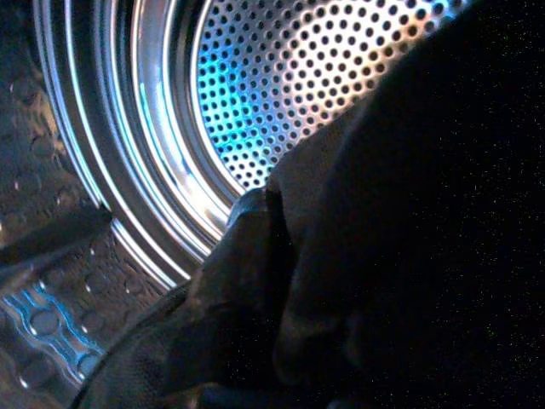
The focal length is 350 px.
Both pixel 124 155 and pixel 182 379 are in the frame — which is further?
pixel 124 155

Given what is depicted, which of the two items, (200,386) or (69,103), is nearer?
(200,386)

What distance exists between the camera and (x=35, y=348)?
0.31 m

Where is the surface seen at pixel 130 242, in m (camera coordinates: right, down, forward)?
(-0.171, 0.050, 0.414)

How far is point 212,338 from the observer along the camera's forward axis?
6.7cm

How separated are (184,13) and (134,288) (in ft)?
1.02

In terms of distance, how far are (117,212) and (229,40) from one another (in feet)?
0.79

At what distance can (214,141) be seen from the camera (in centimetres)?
44.0

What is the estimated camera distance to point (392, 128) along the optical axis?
0.204 feet

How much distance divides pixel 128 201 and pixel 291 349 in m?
0.40

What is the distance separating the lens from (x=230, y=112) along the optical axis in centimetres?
42.3

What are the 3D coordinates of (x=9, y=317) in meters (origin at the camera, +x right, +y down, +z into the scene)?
(-0.236, 0.105, 0.309)

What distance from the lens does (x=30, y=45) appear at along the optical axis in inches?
14.12

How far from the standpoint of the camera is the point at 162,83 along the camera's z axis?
1.339 ft

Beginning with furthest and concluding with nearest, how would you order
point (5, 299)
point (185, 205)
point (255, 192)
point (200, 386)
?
1. point (185, 205)
2. point (5, 299)
3. point (255, 192)
4. point (200, 386)

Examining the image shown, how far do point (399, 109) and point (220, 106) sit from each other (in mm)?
386

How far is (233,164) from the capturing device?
1.448 ft

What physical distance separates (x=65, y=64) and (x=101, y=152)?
98 millimetres

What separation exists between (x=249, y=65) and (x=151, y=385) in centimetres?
37.9

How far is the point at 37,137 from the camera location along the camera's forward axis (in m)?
0.37

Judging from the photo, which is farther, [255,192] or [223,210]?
[223,210]

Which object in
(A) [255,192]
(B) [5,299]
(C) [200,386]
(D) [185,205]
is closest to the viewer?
(C) [200,386]

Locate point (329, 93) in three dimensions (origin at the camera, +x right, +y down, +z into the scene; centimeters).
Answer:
(6.2, -11.6, 37.4)
